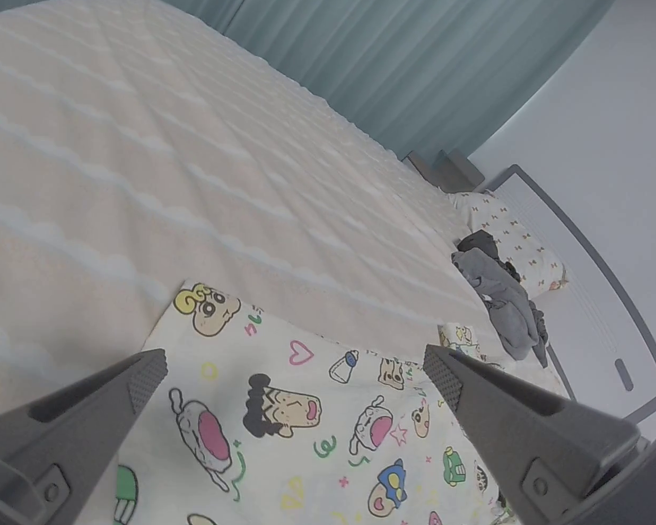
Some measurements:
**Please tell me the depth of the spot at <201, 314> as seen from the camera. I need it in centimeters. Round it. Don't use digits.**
eighteen centimetres

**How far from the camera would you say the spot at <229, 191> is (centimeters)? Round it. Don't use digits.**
twenty-eight centimetres

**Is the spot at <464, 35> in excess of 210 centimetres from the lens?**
no

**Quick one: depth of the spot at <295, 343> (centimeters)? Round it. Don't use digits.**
twenty-two centimetres

